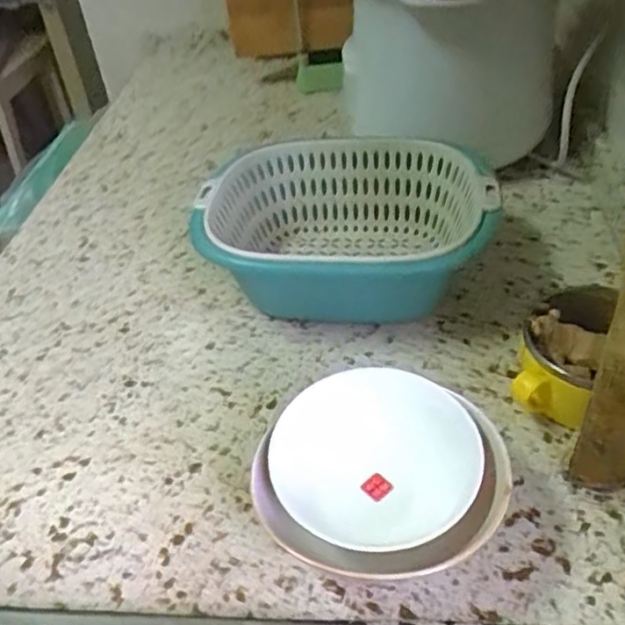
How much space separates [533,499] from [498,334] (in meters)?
0.146

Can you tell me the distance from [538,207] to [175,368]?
377 millimetres

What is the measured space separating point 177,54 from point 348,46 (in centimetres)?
45.1

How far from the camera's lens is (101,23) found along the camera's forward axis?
41.27 inches

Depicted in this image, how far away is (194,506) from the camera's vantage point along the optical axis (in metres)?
0.418

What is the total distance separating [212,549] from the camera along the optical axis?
396mm

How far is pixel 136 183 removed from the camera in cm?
75.2

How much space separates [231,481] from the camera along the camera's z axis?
16.97 inches

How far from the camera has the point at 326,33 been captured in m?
0.815

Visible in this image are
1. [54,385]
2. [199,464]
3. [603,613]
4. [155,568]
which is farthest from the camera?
[54,385]

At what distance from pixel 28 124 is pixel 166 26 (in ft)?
5.130

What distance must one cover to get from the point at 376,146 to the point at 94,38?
2.241 ft

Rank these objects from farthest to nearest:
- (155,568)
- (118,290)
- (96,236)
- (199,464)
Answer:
(96,236), (118,290), (199,464), (155,568)

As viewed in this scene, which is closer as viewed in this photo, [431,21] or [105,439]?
[105,439]

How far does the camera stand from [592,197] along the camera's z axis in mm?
636

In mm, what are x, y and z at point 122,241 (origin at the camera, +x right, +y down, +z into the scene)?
(-185, -69, 646)

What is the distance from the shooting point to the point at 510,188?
64.4 centimetres

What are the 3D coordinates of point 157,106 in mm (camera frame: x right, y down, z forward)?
(-206, -274, 884)

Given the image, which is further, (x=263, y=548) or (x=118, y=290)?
(x=118, y=290)

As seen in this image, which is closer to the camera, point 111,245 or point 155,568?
point 155,568

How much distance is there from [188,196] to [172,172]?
0.075m

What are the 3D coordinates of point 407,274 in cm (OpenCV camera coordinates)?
(6.5, -2.6, 45.6)

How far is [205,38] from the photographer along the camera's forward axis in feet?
3.231
